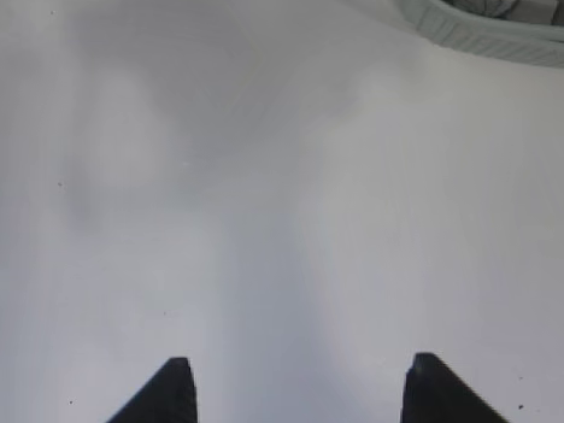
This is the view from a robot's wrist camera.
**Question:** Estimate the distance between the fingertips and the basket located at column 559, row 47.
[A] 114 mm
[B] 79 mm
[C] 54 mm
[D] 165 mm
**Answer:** D

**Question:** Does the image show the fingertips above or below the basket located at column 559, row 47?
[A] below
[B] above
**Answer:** A

